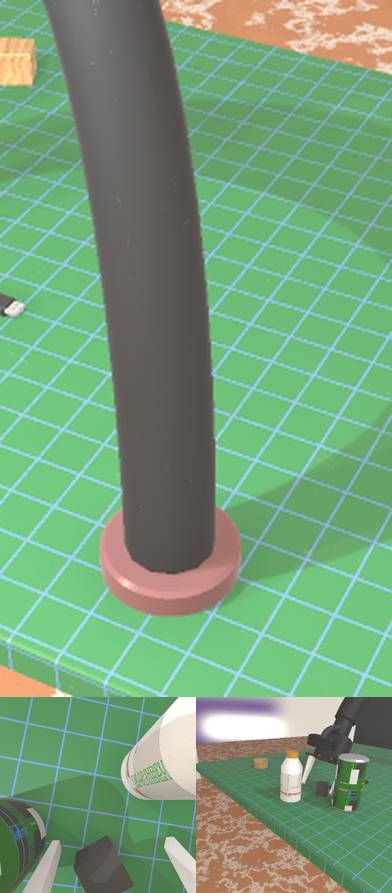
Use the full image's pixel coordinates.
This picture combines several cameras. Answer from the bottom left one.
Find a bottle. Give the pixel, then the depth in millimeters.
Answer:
(183,753), 52 millimeters

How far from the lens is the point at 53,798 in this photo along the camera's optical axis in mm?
129

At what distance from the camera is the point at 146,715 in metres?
0.140

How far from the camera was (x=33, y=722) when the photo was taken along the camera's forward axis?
13.0cm

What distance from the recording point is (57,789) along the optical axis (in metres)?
0.130

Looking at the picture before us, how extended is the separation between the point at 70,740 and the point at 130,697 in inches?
2.82

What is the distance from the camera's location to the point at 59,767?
0.131 meters

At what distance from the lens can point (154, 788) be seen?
8.7cm

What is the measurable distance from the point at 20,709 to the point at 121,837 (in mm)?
147

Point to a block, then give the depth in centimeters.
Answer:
(101,868), 9.9 centimeters

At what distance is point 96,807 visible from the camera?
5.20 inches

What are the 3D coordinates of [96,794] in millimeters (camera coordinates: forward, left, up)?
(133, 1, 1)

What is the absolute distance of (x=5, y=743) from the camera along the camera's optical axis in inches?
5.02

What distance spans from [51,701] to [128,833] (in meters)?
0.139

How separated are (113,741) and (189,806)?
3.80 inches

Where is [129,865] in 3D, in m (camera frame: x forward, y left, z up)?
(0.133, -0.029, -0.065)
